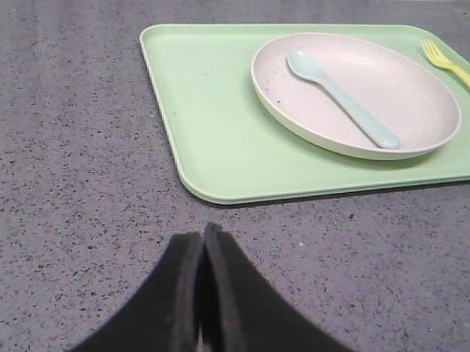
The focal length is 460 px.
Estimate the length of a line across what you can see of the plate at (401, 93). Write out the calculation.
True size ≈ 19.3 cm
Edges: (251, 66), (459, 129)
Size in the image = √((459 - 251)² + (129 - 66)²) = 217 px
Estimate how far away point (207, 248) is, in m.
0.109
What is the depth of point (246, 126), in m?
0.416
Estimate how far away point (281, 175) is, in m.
0.373
